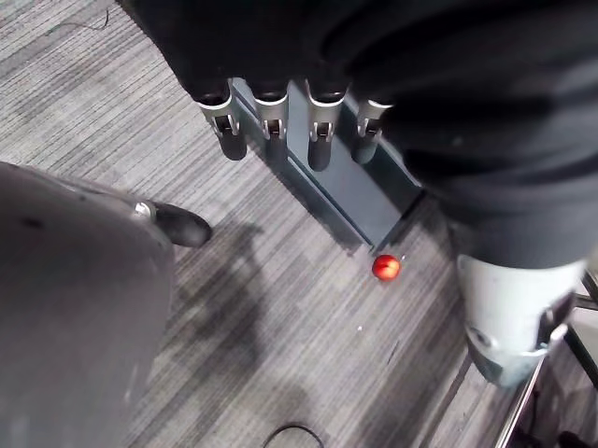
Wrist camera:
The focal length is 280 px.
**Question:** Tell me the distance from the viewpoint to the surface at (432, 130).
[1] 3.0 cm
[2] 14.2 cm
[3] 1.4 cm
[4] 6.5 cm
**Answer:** [4] 6.5 cm

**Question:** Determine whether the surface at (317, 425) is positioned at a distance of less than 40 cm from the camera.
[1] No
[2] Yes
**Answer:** [1] No

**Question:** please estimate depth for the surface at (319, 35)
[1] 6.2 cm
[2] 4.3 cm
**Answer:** [1] 6.2 cm

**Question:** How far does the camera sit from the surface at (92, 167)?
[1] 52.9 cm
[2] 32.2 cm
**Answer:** [1] 52.9 cm

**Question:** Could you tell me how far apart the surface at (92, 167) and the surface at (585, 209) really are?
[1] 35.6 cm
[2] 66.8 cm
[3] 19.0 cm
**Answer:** [2] 66.8 cm

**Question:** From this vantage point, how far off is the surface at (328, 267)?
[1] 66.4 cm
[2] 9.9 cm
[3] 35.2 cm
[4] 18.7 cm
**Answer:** [1] 66.4 cm

